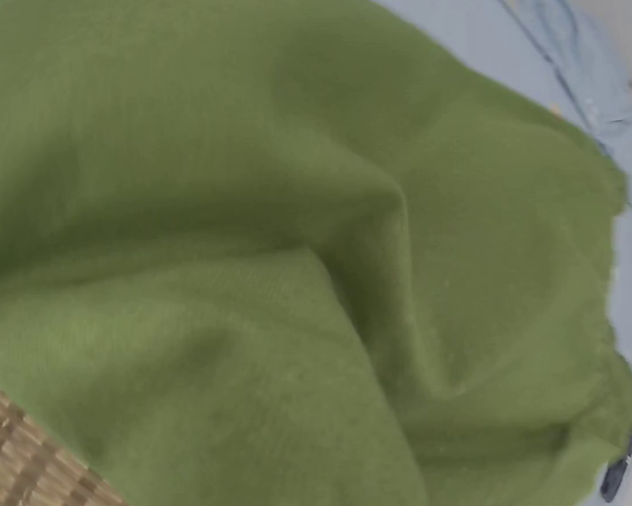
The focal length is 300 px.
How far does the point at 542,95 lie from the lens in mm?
310

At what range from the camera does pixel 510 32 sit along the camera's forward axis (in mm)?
303

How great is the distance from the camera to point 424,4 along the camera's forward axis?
9.21 inches

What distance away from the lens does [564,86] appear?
0.363 meters

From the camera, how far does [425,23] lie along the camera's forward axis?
22.9 centimetres

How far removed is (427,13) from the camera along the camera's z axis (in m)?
0.233

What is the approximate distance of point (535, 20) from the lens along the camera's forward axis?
0.321m
